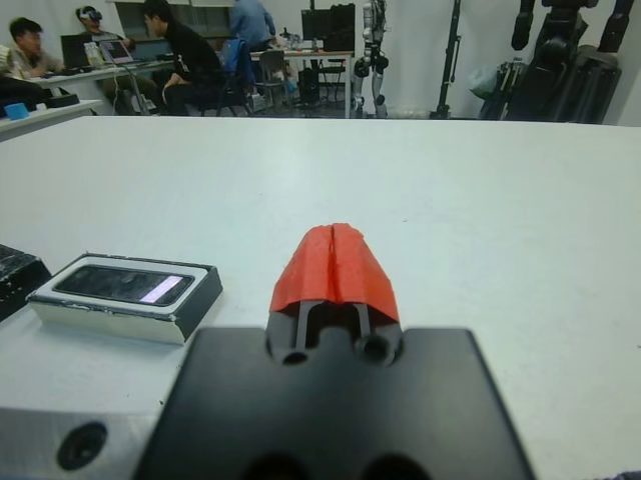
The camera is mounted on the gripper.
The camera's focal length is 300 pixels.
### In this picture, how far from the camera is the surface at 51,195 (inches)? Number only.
14.2

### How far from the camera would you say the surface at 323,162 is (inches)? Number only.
16.1

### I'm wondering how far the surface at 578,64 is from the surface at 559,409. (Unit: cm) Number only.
239.1

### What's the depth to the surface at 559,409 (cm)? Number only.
13.0

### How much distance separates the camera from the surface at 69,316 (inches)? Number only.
6.9

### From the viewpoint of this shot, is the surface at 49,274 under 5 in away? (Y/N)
N

